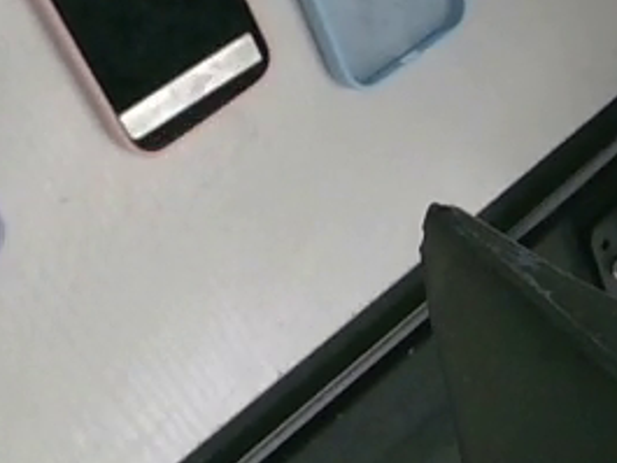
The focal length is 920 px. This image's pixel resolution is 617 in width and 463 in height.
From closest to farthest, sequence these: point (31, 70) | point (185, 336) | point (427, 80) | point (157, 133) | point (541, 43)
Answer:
point (31, 70) < point (157, 133) < point (185, 336) < point (427, 80) < point (541, 43)

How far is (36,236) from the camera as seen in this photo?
34.4 centimetres

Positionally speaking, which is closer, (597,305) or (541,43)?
(597,305)

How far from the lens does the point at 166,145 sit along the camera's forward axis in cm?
35.4

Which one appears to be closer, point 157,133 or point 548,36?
point 157,133

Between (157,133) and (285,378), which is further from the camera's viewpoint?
(285,378)

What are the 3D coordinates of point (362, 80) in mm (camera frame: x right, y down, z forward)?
(23, -68, 410)

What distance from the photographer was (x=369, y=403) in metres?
0.46

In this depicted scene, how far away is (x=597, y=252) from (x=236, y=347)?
0.713 feet

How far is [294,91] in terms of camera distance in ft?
1.29

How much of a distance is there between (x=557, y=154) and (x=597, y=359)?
0.43 m

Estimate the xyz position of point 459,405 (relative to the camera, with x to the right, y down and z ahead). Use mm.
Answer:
(21, 25, 138)

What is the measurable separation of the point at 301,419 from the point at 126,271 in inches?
5.02

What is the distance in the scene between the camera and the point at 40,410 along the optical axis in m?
0.37

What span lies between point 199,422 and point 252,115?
0.452 feet

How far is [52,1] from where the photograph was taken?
312mm

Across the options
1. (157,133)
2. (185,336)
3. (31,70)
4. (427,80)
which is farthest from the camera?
(427,80)

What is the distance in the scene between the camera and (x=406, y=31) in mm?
417

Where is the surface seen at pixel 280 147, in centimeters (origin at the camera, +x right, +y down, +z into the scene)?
(-1.3, -3.7, 39.6)

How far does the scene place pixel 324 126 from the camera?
1.334 ft

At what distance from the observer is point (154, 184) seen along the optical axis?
0.37m

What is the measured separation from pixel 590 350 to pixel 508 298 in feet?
0.07

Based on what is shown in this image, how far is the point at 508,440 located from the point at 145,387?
0.29 meters
